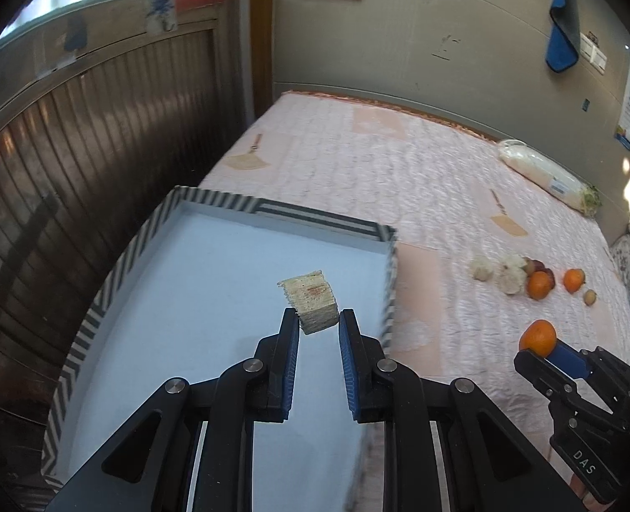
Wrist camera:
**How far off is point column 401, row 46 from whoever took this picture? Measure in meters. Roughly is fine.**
Approx. 0.48m.

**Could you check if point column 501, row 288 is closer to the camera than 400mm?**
Yes.

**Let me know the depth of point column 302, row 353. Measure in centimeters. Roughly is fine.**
Approx. 18cm.

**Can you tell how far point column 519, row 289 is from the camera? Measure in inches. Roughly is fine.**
Approx. 8in.

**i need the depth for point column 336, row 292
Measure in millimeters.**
Approx. 213mm.

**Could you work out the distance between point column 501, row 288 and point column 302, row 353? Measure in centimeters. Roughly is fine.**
Approx. 22cm.

